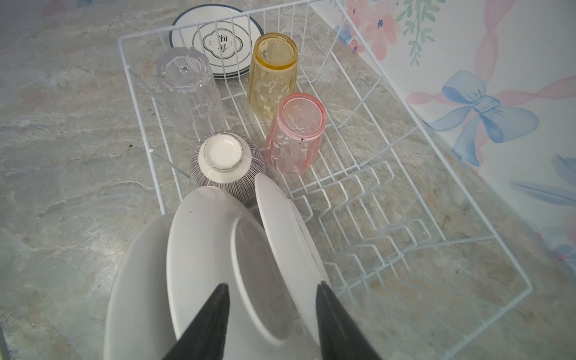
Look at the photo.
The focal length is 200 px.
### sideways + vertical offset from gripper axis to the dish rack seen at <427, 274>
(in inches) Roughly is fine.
10in right, 7in down

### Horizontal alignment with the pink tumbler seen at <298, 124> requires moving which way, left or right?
right

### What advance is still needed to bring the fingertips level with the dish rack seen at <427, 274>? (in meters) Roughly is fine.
~0.16m

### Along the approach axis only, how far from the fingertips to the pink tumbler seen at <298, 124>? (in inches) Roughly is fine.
~7in

